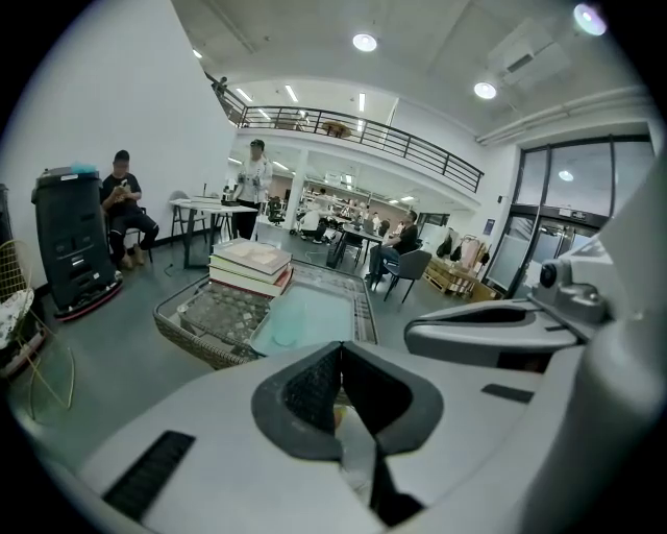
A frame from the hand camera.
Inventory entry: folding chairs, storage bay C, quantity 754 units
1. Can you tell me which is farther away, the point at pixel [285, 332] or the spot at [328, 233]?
spot at [328, 233]
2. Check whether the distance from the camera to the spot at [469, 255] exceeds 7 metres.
Nope.
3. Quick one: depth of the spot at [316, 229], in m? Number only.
3.75
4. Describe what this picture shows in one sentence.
A wide-angle view past a robot gripper shows a bright, open indoor space with a small woven table in front, several people sitting or standing, and a railed mezzanine above.
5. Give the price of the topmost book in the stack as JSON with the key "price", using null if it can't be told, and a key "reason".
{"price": null, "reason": "The photo doesn't show what the book cost."}
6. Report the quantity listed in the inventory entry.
754 units
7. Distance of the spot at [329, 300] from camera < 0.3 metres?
Nope.
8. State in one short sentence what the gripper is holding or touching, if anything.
Something pale is visible just below the dark jaws, but it's unclear whether the gripper is holding it.
